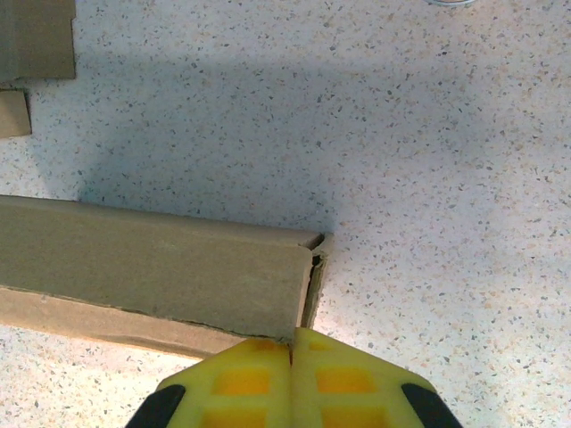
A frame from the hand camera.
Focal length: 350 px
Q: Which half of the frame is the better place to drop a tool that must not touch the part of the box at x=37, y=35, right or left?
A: right
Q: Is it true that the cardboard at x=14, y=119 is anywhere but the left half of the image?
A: no
